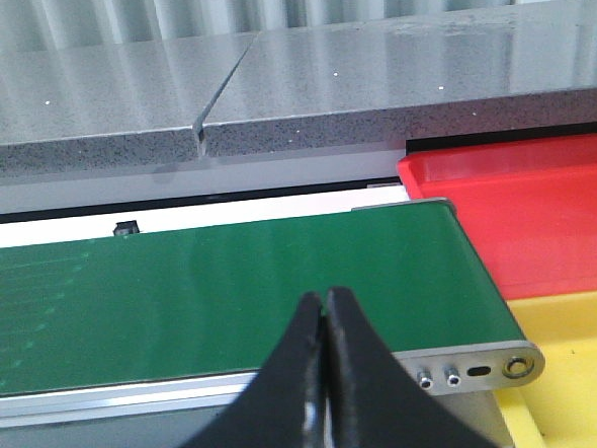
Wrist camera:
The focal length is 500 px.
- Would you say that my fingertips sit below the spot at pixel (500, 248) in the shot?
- Yes.
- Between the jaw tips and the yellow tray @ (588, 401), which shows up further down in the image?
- The yellow tray @ (588, 401).
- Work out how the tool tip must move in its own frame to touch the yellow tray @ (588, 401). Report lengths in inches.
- 6.0 in to the right, 5.8 in down and 5.3 in forward.
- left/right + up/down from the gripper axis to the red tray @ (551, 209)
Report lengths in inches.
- 8.6 in to the right and 4.5 in down.
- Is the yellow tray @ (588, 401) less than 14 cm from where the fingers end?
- No.
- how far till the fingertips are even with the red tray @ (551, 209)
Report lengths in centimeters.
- 35.5 cm.
